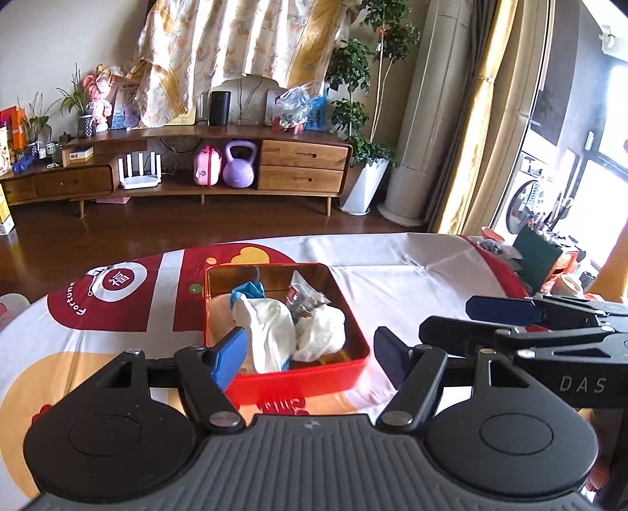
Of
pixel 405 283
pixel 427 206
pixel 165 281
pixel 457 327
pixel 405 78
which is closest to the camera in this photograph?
pixel 457 327

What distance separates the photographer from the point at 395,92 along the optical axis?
1.611m

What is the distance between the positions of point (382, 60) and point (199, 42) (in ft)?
3.565

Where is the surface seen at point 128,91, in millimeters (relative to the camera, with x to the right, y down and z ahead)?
(-1091, -1016, 1285)

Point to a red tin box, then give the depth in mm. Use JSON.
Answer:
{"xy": [298, 381], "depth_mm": 292}

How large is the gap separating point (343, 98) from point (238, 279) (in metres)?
1.631

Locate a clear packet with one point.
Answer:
(302, 299)

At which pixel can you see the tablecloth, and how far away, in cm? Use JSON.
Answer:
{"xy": [393, 283], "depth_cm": 53.5}

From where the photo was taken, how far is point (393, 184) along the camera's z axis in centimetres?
189.3

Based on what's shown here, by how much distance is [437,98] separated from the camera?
146.2cm

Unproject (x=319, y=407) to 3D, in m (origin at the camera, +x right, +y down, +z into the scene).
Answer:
(0.010, 0.170, 0.313)

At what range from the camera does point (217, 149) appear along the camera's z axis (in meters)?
1.510

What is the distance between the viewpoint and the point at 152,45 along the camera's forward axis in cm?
106.1

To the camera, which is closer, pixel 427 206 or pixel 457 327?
pixel 457 327

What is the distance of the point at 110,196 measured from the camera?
135.0cm

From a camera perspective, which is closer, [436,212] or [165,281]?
[165,281]

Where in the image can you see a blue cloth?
[247,289]

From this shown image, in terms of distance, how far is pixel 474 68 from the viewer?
4.136 ft

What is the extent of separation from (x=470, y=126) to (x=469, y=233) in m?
0.733

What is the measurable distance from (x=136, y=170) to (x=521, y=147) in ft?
7.689

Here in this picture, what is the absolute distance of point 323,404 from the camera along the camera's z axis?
317 mm

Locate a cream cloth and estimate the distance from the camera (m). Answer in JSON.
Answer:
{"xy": [271, 334], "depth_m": 0.322}
